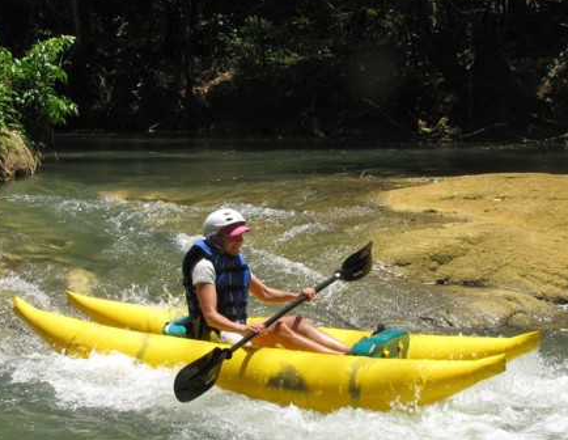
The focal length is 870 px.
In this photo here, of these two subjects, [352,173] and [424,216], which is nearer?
[424,216]

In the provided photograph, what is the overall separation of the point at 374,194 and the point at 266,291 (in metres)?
4.45

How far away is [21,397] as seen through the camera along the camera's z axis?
4784mm

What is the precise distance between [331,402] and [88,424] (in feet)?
4.08

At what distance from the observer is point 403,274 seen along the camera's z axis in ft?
22.6

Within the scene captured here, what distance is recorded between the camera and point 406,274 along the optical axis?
271 inches

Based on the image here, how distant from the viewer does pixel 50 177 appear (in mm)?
11874

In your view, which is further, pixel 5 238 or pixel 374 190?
pixel 374 190

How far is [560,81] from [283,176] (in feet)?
29.4

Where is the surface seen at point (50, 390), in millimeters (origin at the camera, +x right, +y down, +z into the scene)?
(-1327, 971, 4904)

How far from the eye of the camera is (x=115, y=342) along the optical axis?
16.7 feet

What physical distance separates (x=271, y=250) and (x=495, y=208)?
7.58ft

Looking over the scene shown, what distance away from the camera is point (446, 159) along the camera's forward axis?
1424cm

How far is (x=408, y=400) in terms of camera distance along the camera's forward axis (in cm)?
421

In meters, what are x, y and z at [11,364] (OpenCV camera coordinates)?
(-1.71, 0.91, 5.43)

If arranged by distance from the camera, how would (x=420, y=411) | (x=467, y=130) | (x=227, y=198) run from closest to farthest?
1. (x=420, y=411)
2. (x=227, y=198)
3. (x=467, y=130)

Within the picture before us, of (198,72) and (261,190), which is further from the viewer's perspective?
(198,72)

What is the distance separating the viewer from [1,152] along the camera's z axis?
1080 centimetres

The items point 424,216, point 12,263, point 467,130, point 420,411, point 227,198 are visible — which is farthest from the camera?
point 467,130

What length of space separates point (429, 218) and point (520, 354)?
3.56 metres

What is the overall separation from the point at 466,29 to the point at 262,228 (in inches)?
484

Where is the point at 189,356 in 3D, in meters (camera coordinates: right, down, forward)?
(-0.53, 0.77, 4.84)

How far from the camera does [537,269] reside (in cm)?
680
